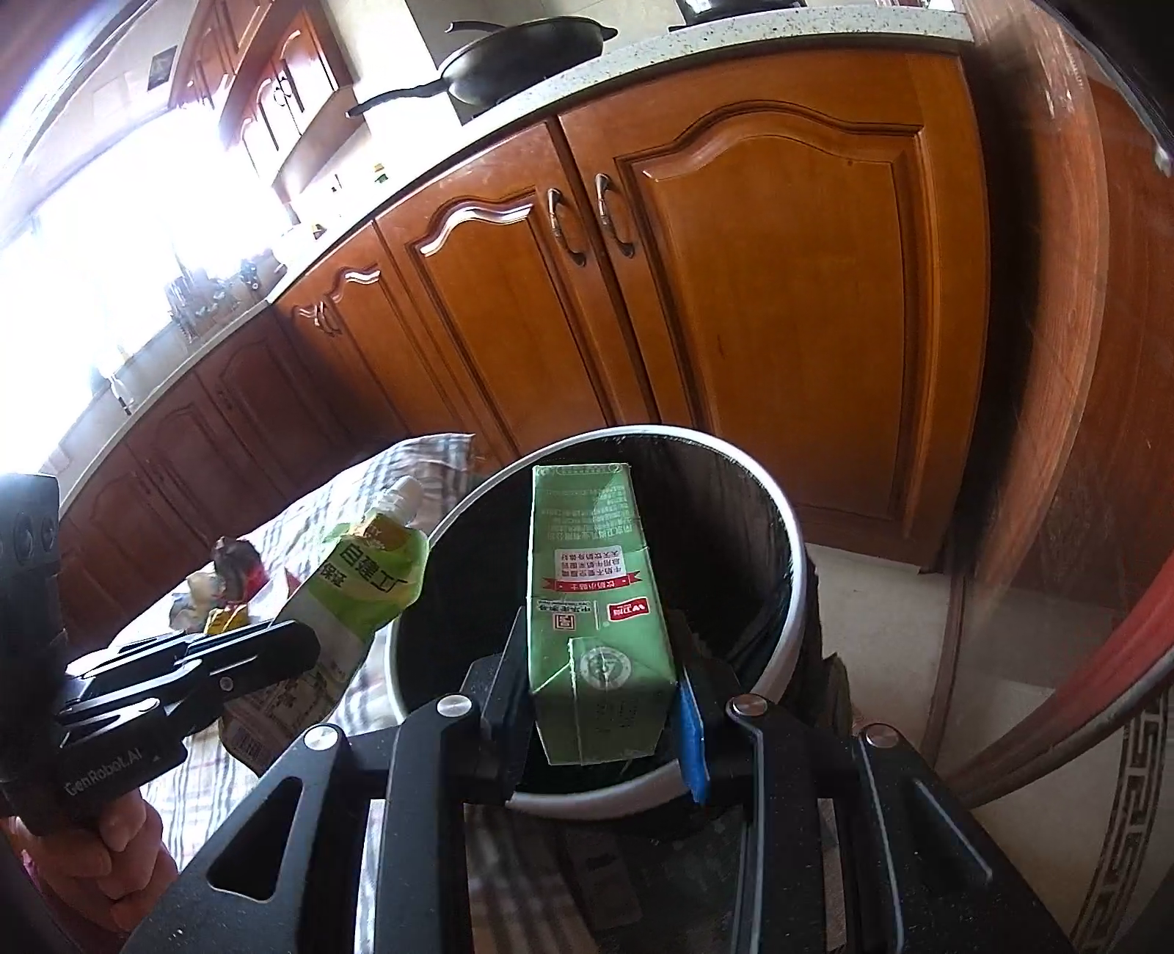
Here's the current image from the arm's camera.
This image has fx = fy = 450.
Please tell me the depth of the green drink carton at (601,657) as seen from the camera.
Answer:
Its depth is about 9.3 cm.
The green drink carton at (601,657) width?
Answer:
About 3.1 cm across.
